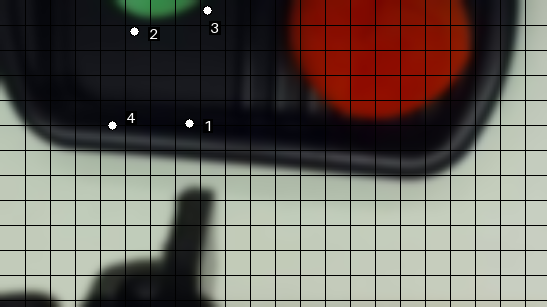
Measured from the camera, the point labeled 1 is 15 in away.
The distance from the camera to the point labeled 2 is 15 in.
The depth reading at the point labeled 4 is 15 in.
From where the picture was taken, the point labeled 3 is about 15 in away.
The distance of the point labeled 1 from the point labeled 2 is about 2 in.
